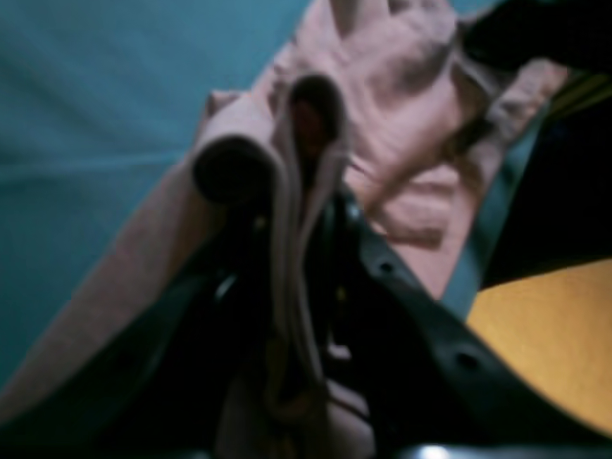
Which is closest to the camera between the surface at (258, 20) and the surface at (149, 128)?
The surface at (149, 128)
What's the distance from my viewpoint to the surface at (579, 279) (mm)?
1467 mm
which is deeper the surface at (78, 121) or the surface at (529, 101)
The surface at (529, 101)
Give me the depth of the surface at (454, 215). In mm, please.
255 mm
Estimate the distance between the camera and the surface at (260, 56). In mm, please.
249 mm
